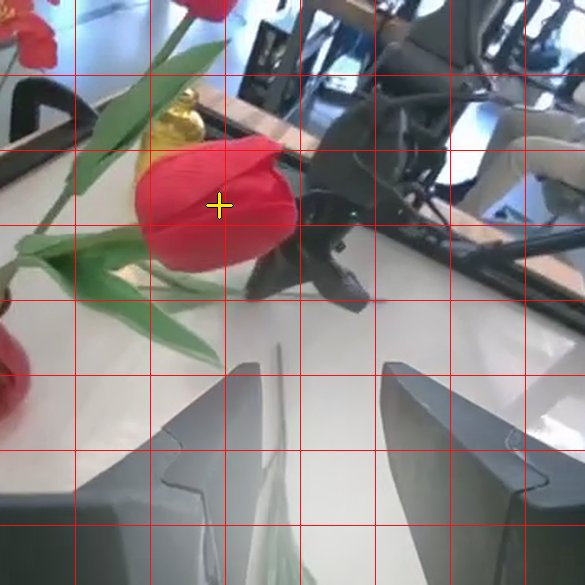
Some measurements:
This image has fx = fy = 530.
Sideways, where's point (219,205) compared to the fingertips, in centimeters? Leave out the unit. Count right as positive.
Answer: -2.4
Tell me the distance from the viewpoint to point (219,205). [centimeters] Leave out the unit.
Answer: 13.6
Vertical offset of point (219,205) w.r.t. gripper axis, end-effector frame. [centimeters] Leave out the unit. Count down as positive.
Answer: -3.1
